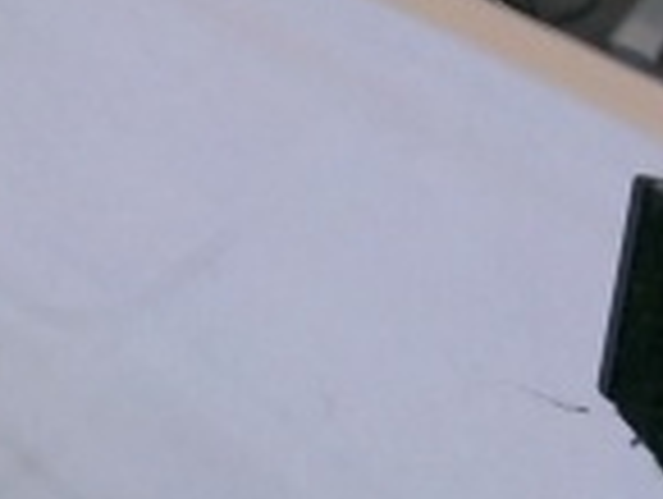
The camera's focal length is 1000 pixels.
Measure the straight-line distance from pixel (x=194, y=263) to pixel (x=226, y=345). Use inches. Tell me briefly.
Estimated: 1.3 inches.
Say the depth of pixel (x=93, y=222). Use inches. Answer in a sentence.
It's roughly 12.1 inches from the lens.
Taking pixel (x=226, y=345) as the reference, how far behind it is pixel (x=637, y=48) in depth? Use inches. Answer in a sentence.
Depth difference is 52.9 inches.
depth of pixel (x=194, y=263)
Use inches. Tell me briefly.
Roughly 12.1 inches from the viewpoint.
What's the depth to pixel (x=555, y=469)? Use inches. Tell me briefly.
11.3 inches.
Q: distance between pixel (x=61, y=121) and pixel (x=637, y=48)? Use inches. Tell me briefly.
Roughly 56.2 inches in a straight line.
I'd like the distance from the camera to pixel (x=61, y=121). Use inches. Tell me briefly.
13.3 inches.
